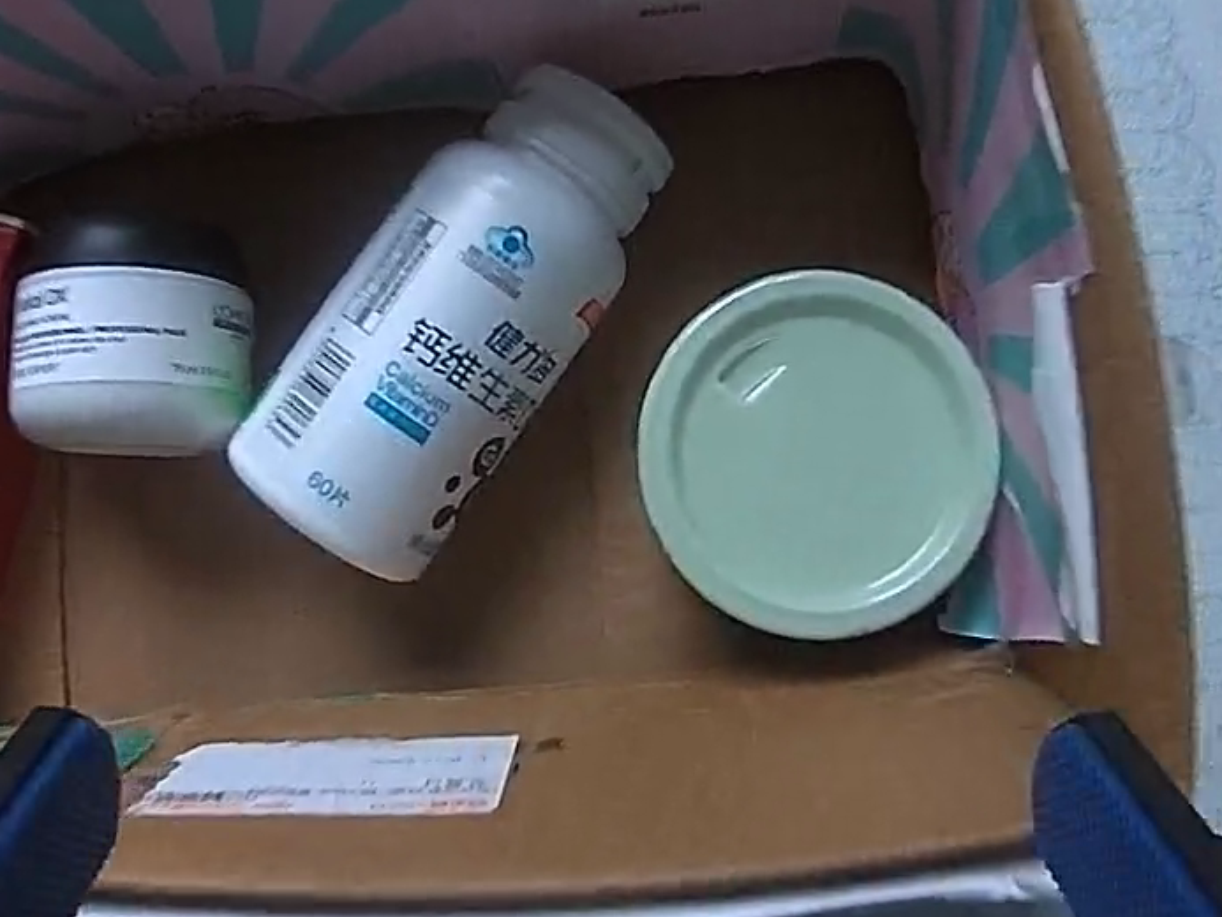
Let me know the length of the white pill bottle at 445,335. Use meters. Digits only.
0.103
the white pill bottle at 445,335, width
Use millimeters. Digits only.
44
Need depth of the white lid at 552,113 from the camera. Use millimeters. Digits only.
208
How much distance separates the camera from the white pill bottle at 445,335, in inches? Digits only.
7.8
